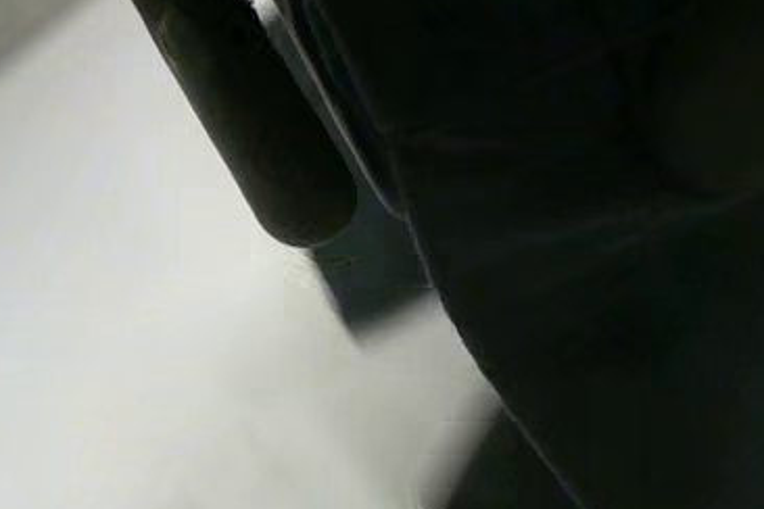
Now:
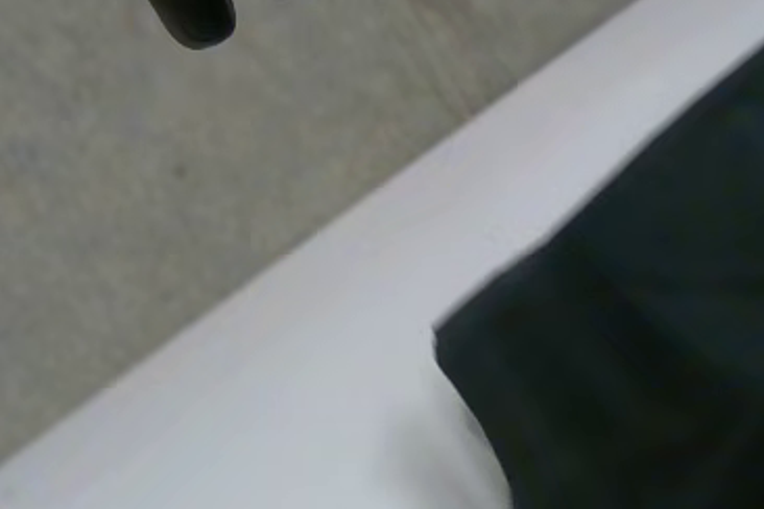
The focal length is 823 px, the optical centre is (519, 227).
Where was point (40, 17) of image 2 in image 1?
out of view
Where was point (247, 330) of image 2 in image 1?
[36, 91]
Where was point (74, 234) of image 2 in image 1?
out of view
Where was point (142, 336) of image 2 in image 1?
out of view
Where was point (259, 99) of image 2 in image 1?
out of view
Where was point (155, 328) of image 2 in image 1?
out of view
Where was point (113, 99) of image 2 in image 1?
out of view
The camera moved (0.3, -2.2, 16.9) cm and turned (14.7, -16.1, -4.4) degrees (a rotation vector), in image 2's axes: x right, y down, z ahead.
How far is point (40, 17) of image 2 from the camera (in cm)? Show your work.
Match in image 1: out of view, so can't triangulate
Estimated depth ≈ 55.3 cm
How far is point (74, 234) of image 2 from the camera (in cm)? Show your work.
Match in image 1: out of view, so can't triangulate
Estimated depth ≈ 59.0 cm
